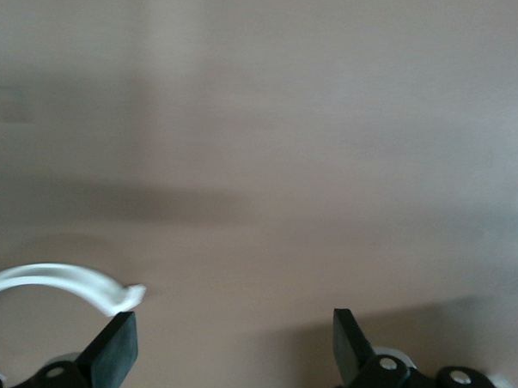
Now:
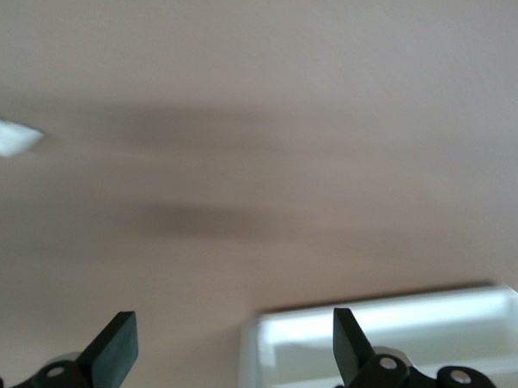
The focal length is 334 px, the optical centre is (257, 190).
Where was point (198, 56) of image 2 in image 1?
[286, 228]
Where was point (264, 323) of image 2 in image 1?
out of view
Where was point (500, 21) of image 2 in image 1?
[498, 202]
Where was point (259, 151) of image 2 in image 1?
[324, 292]
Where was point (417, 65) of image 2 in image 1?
[443, 230]
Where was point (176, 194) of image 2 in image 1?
[255, 326]
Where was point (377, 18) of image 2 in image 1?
[419, 201]
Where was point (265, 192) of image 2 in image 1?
[325, 321]
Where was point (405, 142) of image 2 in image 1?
[430, 280]
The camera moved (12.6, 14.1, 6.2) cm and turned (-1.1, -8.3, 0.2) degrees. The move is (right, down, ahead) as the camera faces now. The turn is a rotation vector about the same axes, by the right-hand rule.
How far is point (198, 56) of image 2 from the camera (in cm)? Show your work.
Match in image 1: (286, 228)
Lens distortion: small
Without the rotation = (286, 228) rotated by (1.1, 8.3, -0.2) degrees = (336, 222)
Shift in y = 222 - 56 = 166 px
Pixels from centre = 222 - 190 = 32 px
Depth = (focal length * move down - pixels from centre * move ahead) / shift = (334 * 14.1 - 32 * 6.2) / 166 = (4709.4 - 198.4) / 166 = 4511 / 166 = 27.2 cm
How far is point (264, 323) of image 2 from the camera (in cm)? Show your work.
Match in image 1: out of view, so can't triangulate
Depth ~ 33.3 cm
